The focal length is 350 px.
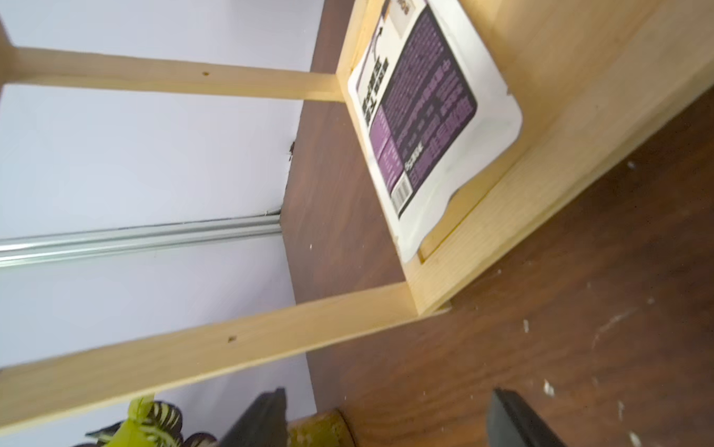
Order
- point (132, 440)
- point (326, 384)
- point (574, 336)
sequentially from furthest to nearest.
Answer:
point (326, 384) → point (132, 440) → point (574, 336)

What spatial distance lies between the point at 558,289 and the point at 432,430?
0.141 meters

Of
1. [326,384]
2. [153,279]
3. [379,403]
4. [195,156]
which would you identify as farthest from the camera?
[153,279]

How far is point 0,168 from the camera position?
0.487 meters

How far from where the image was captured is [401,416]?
10.67 inches

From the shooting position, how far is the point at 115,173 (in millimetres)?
548

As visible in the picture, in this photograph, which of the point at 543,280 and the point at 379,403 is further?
the point at 379,403

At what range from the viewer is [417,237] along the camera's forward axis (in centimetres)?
16.8

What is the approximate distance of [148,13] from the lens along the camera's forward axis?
1.197 ft

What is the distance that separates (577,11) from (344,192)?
0.851 ft

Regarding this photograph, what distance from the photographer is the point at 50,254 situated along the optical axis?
594 mm

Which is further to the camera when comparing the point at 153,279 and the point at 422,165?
the point at 153,279

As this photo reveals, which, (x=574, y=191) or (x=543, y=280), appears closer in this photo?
(x=574, y=191)

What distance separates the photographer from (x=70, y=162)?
0.508m

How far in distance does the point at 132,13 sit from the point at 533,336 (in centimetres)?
44.2

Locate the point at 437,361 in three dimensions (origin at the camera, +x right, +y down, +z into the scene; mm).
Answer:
(51, 79, 219)

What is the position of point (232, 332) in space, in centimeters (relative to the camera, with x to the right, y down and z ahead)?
(-5.3, 4.3, 15.4)

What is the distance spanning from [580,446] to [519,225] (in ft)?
0.278

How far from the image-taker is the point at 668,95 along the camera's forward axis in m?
0.078

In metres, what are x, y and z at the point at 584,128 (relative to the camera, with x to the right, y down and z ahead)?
(0.064, -0.025, 0.096)

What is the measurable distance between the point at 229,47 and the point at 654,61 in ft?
1.432

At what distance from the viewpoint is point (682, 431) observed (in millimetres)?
103

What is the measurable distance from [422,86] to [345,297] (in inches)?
3.91
